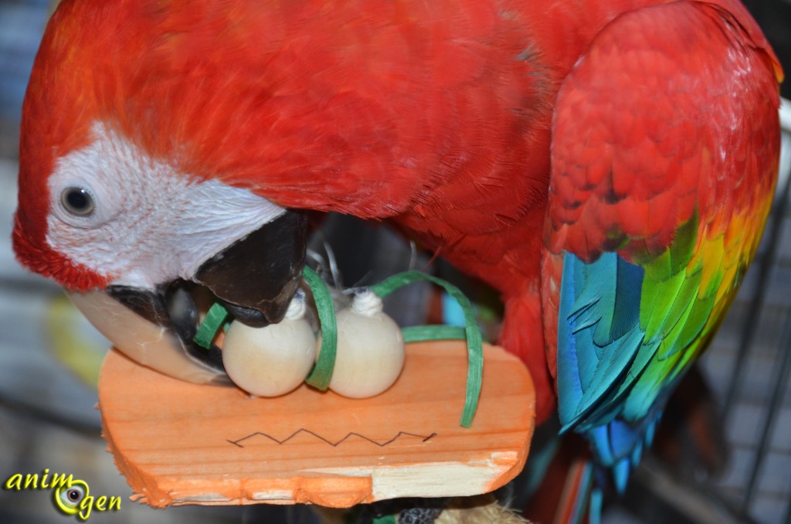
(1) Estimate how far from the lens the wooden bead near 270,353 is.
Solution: 328 millimetres.
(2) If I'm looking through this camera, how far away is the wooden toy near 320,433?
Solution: 329 millimetres.
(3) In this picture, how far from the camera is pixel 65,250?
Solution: 319 millimetres.
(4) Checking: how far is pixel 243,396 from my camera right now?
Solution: 343 millimetres.
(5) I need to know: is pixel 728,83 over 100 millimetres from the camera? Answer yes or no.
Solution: Yes.
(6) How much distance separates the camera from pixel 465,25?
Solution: 312 millimetres.
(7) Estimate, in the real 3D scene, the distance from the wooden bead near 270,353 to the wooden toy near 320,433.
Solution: 27 millimetres.
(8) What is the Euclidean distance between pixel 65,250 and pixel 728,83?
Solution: 194 millimetres.
